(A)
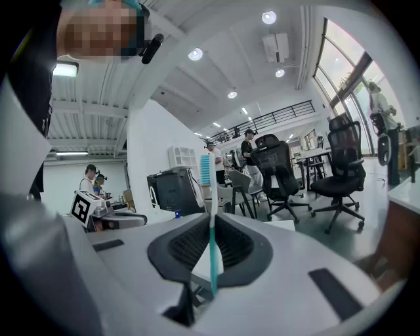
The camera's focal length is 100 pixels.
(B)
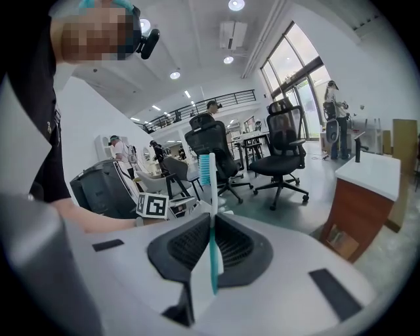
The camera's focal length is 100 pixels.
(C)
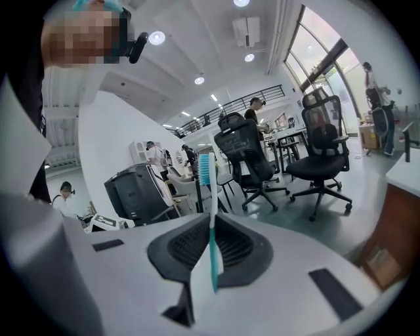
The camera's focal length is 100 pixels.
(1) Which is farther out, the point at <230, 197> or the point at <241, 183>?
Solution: the point at <230, 197>
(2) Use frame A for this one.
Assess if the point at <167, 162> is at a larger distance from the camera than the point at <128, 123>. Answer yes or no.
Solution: yes
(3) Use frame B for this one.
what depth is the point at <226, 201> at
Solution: 1.33m
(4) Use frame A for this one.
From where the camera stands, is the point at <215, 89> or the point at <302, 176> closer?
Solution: the point at <302, 176>
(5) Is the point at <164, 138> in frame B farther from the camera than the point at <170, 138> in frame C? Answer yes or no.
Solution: yes
